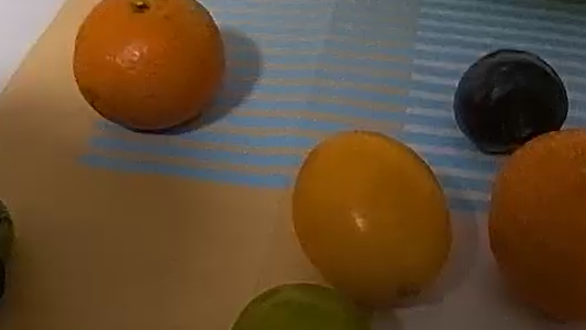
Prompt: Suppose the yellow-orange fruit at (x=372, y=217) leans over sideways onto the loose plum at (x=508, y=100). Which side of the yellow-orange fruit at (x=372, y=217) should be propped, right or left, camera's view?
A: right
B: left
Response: A

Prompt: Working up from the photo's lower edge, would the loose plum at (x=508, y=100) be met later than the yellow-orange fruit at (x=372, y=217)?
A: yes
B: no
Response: A

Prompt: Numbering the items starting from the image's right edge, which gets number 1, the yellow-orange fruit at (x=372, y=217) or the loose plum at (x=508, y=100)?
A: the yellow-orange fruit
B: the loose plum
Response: B

